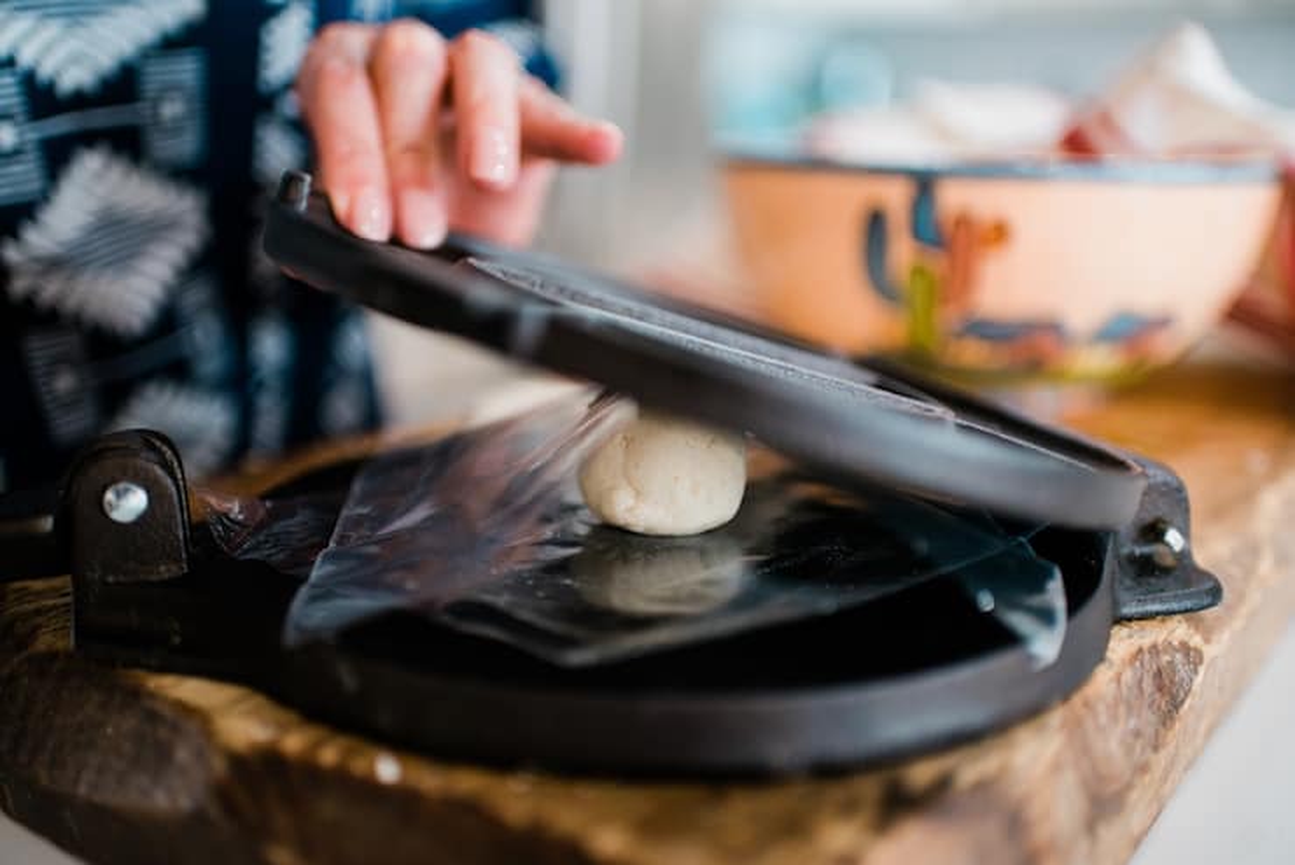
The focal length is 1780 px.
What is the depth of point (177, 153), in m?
0.638
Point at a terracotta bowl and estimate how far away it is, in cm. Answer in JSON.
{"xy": [1003, 258], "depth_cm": 67.7}
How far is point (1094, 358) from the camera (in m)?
0.702
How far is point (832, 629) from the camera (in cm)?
40.1
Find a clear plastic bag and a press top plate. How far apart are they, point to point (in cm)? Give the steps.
Clear plastic bag: at (606, 578), depth ≈ 43.0 cm
Press top plate: at (713, 368), depth ≈ 36.7 cm
Gap across the image ≈ 5.4 cm
Depth gap = 43.0 - 36.7 = 6.3 cm
Total distance = √(gap across the image² + depth gap²) = √(5.4² + 6.3²) = 8.3 cm
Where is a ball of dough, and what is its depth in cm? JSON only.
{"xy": [665, 477], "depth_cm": 45.6}
